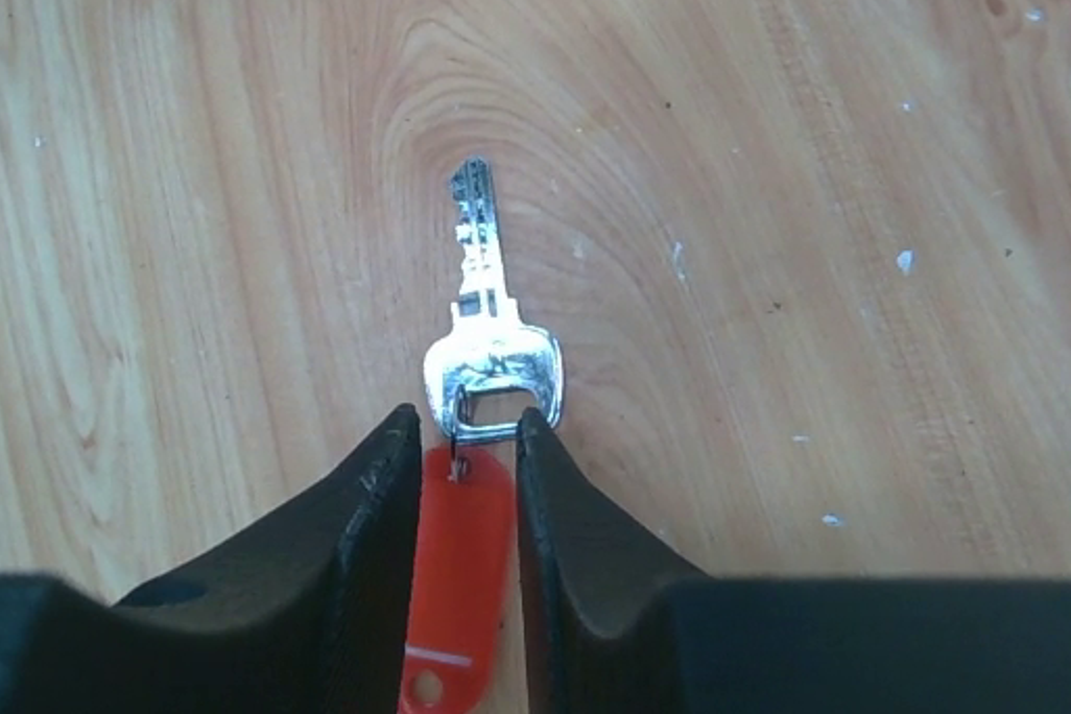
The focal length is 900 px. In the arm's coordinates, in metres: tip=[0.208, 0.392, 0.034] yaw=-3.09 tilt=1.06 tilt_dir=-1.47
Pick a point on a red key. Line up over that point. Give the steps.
Red key: pixel (468, 506)
Spot straight below the gripper: (473, 433)
Gap right in the picture: about -0.001 m
Gap up in the picture: about -0.013 m
Picture right, in the arm's axes = (cos(yaw), sin(yaw)) = (cos(-3.09), sin(-3.09)) = (-0.999, -0.052)
Picture up, in the arm's axes = (-sin(yaw), cos(yaw)) = (0.052, -0.999)
Move = gap right * picture right + gap up * picture up = -0.001 * (-0.999, -0.052) + (-0.013) * (0.052, -0.999) = (0.000, 0.013) m
New position = tip + move = (0.208, 0.392) + (0.000, 0.013) = (0.208, 0.405) m
Length of the move = sqrt(0.000^2 + 0.013^2) = 0.013 m
Lined up already (within 0.02 m)? 0.013 < 0.02, so yes
